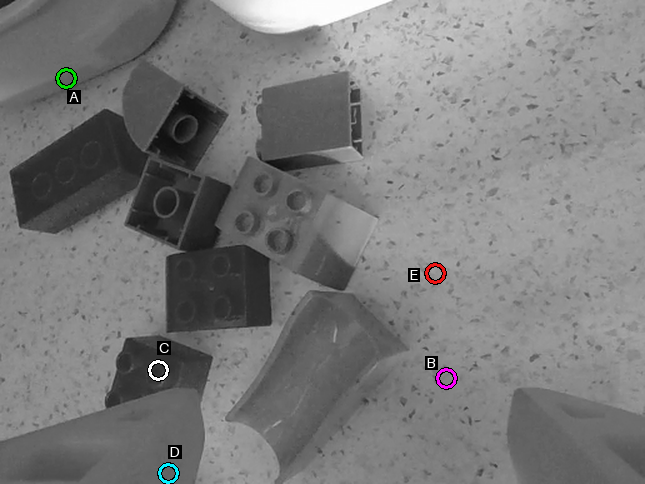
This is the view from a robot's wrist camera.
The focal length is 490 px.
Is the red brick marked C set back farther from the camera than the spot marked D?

yes

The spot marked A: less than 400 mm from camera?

yes

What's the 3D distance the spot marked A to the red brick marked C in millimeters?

Around 154 mm.

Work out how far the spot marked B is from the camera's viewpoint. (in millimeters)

172 mm from the camera.

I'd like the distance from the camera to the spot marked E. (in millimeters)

About 178 mm from the camera.

